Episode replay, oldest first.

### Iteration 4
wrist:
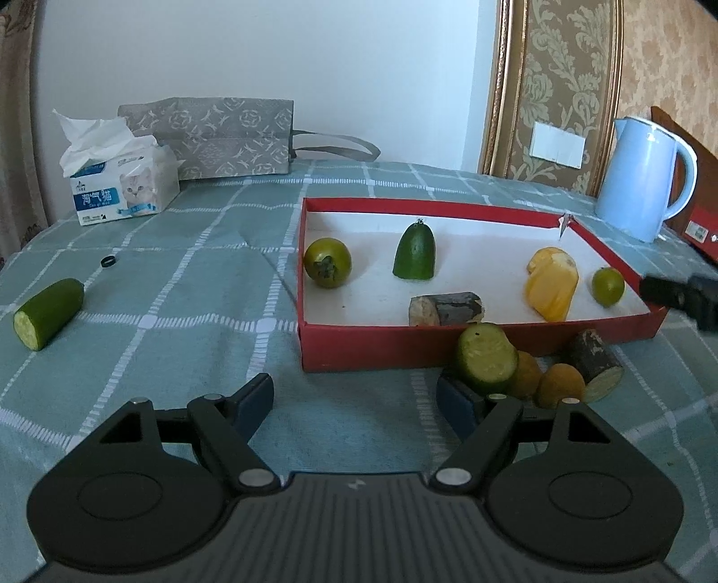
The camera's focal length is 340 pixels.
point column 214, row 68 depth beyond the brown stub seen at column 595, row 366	43.9 cm
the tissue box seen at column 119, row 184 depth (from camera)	31.5 cm
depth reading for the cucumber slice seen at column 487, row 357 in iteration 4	15.1 cm

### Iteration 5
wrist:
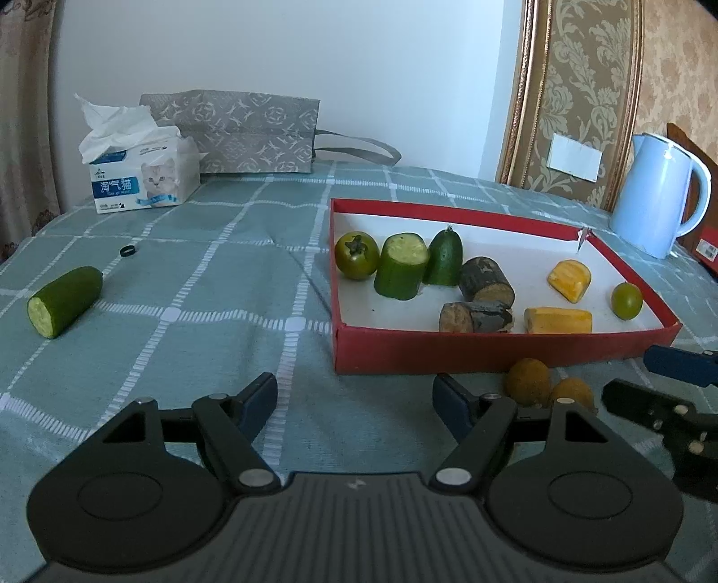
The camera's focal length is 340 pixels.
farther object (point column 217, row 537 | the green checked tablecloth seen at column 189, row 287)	The green checked tablecloth seen at column 189, row 287
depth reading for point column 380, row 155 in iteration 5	60.3 cm
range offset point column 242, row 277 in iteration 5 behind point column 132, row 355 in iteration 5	7.8 cm
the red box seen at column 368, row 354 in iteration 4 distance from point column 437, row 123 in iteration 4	73.9 cm
